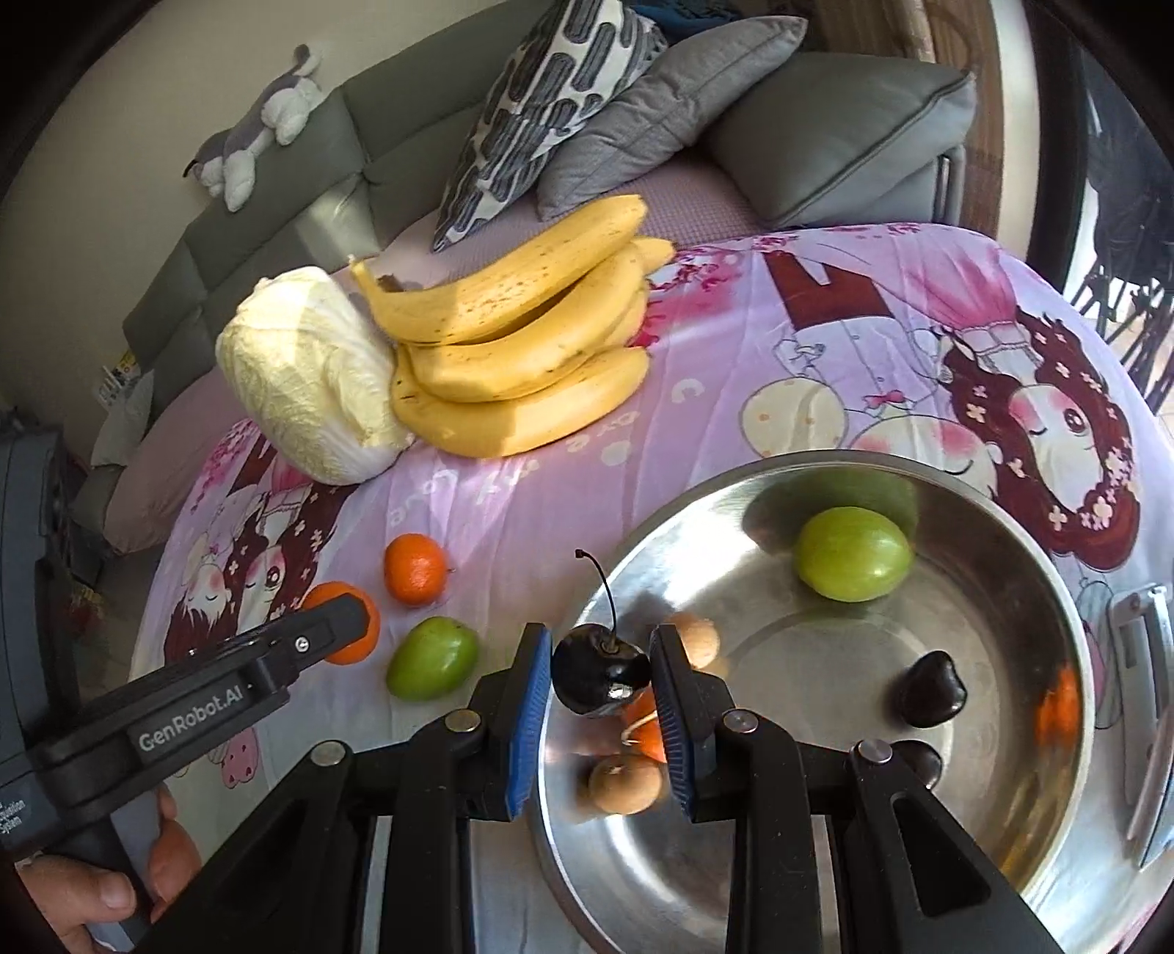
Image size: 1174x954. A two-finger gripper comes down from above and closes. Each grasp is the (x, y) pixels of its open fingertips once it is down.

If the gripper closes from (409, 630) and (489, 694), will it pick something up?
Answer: Yes

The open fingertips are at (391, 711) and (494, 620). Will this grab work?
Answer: Yes

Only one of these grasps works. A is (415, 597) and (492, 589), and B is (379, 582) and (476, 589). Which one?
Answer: B

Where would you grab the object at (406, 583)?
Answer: [[376, 589], [484, 562]]

